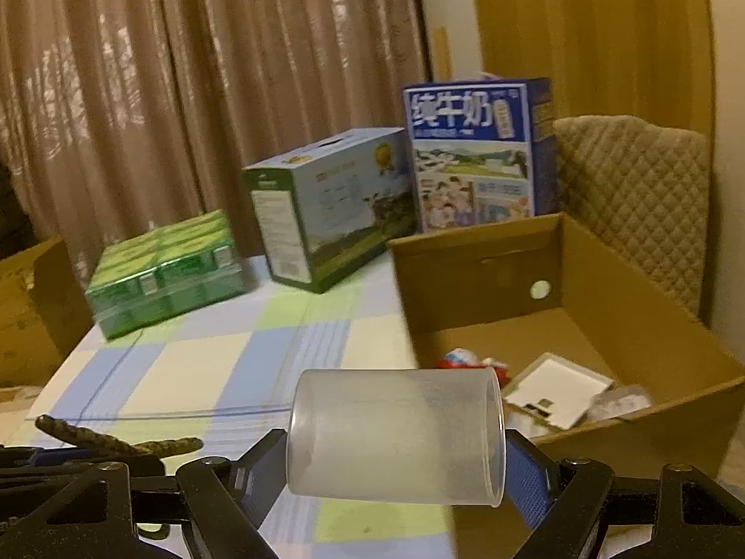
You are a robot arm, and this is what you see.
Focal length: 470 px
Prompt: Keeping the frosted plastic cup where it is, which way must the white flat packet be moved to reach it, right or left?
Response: left

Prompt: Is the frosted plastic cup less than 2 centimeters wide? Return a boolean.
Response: false

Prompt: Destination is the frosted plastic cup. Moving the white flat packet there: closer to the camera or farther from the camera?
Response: closer

